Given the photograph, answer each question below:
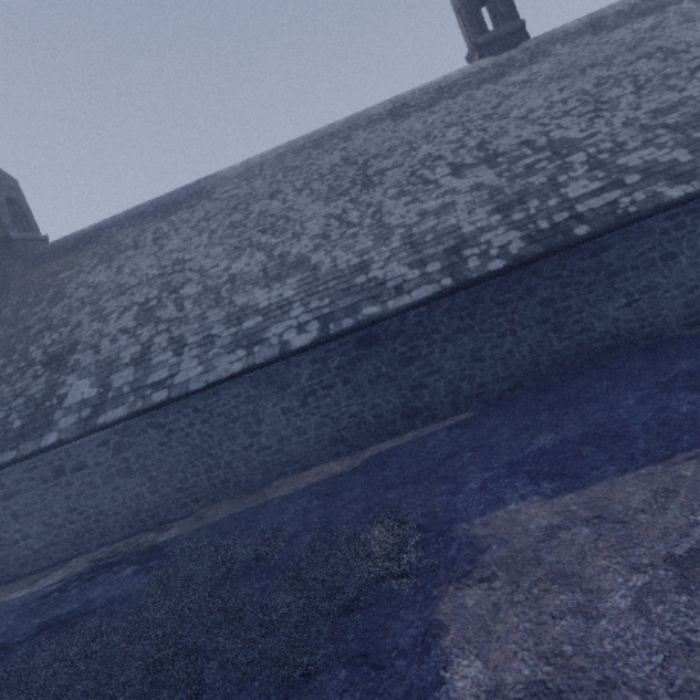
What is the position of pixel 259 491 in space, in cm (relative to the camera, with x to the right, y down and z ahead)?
(-216, 332, 1218)

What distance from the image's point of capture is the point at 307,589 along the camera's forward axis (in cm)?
684

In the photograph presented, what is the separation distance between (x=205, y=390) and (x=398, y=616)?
743 cm

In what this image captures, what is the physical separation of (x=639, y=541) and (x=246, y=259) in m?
11.3

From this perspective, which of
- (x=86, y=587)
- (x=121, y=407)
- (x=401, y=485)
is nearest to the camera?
(x=401, y=485)

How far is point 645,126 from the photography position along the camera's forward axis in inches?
462

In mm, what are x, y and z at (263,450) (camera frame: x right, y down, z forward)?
(-2073, 2357, 12209)

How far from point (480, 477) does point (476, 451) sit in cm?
102

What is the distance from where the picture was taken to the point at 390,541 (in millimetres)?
7039

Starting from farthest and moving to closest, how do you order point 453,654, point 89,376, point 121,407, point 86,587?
point 89,376 → point 121,407 → point 86,587 → point 453,654

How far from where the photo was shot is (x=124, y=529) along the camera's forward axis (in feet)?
42.3

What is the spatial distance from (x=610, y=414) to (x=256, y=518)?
7292 millimetres

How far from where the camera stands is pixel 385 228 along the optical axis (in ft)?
41.6

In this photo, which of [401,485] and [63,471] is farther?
[63,471]

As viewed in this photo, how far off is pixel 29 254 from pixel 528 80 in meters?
18.4

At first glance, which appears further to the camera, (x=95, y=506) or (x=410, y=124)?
(x=410, y=124)

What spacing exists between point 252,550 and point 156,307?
309 inches

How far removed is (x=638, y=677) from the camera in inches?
173

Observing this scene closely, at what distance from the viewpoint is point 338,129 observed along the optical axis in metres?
16.4

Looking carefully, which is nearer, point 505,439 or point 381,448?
point 505,439

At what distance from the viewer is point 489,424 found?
10444 millimetres

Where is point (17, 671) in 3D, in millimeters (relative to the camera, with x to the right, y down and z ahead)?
(-5019, 4810, 8085)

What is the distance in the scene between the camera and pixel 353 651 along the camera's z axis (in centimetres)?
604
